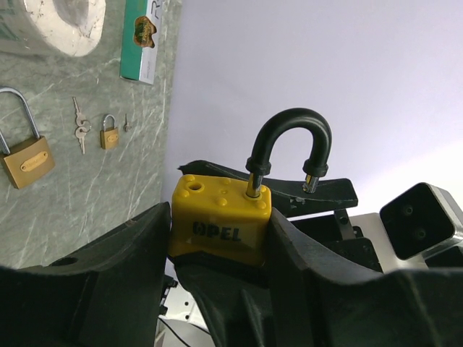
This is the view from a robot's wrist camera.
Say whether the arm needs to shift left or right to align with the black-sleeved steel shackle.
Right for the black-sleeved steel shackle.
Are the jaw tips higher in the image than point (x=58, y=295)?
Yes.
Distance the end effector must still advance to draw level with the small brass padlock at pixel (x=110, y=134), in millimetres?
About 277 mm along the axis.
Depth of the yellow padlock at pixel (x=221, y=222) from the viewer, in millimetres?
That's 120 mm.
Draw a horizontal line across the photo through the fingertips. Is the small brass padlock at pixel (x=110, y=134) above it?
Yes.
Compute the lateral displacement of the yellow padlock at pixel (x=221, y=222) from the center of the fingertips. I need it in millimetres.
Just about 2 mm right.
